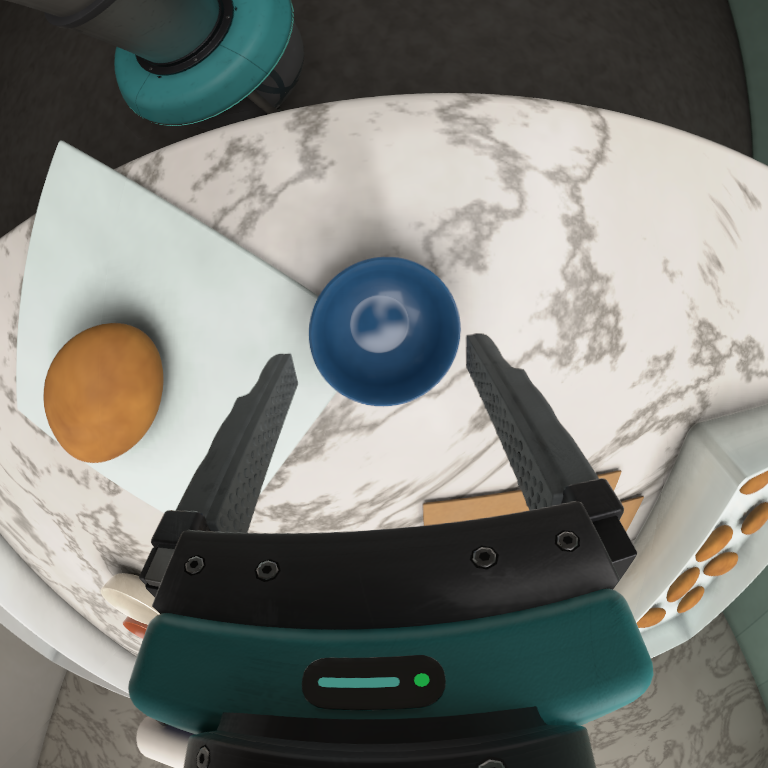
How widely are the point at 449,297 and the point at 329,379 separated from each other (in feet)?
0.249

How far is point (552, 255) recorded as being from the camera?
201 millimetres

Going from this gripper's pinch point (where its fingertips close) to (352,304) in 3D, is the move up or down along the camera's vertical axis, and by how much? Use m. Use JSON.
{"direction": "up", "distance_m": 0.034}

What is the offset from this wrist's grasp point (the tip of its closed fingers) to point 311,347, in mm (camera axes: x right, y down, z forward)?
(-35, -7, 14)

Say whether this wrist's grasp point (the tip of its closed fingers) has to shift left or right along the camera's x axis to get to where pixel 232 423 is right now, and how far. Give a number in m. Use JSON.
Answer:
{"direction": "left", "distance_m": 0.049}

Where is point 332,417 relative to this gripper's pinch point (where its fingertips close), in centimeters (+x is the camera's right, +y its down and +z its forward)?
(-3.5, 3.5, 8.9)

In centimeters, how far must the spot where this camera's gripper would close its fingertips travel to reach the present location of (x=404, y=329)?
5.4

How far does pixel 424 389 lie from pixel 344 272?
76 mm

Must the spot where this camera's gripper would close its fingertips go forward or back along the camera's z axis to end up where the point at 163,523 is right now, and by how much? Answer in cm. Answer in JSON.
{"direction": "back", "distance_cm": 9.4}

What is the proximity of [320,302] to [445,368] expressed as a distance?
75 millimetres

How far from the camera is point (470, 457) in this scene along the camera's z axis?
279mm

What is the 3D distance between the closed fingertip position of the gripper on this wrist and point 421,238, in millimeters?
82

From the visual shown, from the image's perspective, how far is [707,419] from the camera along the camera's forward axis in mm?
272

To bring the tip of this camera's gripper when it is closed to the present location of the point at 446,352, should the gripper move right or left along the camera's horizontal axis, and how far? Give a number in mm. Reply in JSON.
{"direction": "right", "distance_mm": 37}

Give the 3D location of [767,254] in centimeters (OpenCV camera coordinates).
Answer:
(35.6, -12.0, 18.4)

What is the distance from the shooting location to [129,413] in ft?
0.667

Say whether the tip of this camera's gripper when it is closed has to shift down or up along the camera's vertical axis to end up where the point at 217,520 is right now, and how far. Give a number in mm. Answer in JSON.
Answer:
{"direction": "down", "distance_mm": 45}

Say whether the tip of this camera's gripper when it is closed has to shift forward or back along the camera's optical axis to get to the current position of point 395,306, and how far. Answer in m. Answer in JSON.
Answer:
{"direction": "forward", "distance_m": 0.042}

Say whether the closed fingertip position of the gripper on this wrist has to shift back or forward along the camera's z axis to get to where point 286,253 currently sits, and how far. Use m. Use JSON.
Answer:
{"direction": "forward", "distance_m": 0.032}

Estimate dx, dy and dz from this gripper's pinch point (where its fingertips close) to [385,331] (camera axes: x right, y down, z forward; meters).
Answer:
(0.003, -0.020, 0.047)
